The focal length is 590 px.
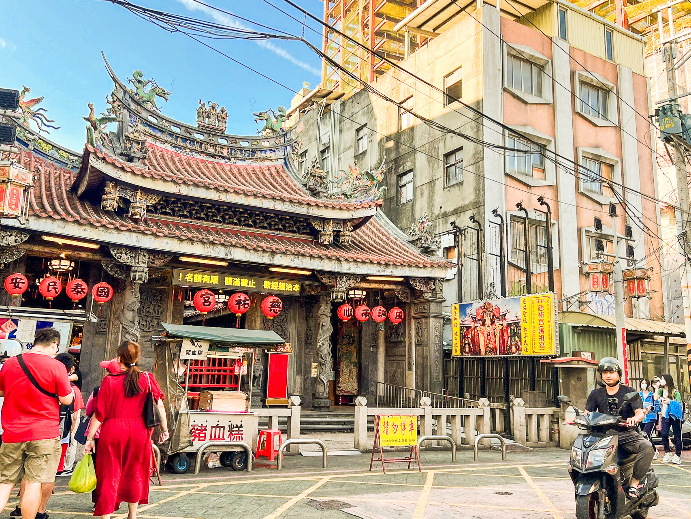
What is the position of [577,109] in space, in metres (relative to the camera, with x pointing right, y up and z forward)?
(10.01, 6.49, 25.84)

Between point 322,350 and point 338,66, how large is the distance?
8366mm

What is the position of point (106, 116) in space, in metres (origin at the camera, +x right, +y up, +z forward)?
(-5.80, 3.46, 14.10)

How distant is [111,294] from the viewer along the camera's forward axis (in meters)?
13.6

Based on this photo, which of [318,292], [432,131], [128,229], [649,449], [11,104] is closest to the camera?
[649,449]

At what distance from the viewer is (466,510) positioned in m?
6.95

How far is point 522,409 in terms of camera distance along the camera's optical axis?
1467cm

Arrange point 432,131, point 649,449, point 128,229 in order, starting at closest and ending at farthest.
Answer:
point 649,449
point 128,229
point 432,131

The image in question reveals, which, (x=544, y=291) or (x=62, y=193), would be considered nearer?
(x=62, y=193)

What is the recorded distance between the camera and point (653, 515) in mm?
7040

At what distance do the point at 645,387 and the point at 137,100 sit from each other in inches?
638

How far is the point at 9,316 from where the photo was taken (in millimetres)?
8676

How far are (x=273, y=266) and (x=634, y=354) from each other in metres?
13.0

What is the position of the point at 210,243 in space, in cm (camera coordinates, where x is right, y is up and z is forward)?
(-325, 40, 1416)

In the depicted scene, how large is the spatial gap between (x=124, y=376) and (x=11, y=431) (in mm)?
988

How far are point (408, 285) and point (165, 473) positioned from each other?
10217 millimetres

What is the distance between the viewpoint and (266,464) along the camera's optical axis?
1054 cm

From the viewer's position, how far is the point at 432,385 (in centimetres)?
1699

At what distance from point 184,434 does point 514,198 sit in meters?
17.3

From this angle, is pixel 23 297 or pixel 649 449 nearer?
pixel 649 449

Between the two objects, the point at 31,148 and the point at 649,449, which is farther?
the point at 31,148

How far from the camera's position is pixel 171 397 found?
9.60 metres

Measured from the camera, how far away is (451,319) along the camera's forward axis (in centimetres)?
1966
